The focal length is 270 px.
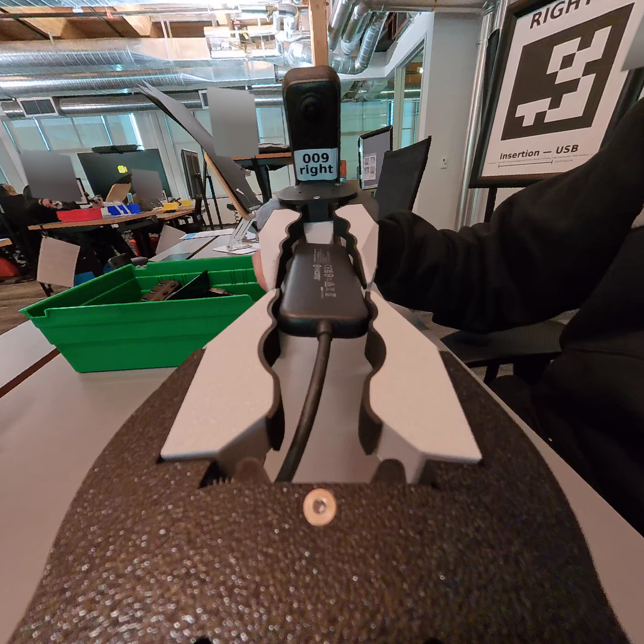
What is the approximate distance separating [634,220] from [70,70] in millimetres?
7029

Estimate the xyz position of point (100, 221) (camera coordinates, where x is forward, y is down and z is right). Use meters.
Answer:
(2.502, -0.930, -2.055)

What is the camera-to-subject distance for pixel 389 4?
261.5cm

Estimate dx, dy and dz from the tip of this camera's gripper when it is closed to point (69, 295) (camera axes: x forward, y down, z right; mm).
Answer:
(232, -24, -359)

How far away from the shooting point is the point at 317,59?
3116 mm

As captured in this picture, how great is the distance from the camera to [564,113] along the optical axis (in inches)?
19.09

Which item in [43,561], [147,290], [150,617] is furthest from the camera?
[147,290]

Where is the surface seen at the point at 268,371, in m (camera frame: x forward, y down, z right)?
(0.086, 0.016, -0.017)

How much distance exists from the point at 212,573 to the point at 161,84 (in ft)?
23.036

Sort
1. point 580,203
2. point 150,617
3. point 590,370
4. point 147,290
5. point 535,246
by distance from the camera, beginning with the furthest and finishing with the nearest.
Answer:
1. point 147,290
2. point 535,246
3. point 580,203
4. point 590,370
5. point 150,617

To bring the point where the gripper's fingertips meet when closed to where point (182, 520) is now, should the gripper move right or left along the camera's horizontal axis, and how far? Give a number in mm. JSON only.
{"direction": "left", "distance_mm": 25}

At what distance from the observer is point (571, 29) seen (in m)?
0.452

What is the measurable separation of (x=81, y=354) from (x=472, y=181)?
0.827 m

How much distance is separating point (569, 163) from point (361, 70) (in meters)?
4.948

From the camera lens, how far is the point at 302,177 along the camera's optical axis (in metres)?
0.264

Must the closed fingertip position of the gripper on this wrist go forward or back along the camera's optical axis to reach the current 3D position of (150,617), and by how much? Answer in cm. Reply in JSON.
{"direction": "back", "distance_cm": 11.4}

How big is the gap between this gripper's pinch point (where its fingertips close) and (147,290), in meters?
0.505

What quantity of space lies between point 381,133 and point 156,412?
1.927 meters

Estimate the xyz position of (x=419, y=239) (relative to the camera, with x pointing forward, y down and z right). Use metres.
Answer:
(0.346, -0.105, 0.125)

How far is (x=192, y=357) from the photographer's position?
9.0 centimetres

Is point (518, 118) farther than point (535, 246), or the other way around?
point (518, 118)

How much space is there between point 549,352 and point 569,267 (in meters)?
0.150

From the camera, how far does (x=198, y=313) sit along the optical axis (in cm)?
32.4

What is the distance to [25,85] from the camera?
14.549 feet

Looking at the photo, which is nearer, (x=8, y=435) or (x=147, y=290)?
(x=8, y=435)

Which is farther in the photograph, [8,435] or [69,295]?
[69,295]

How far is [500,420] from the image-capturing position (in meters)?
0.071
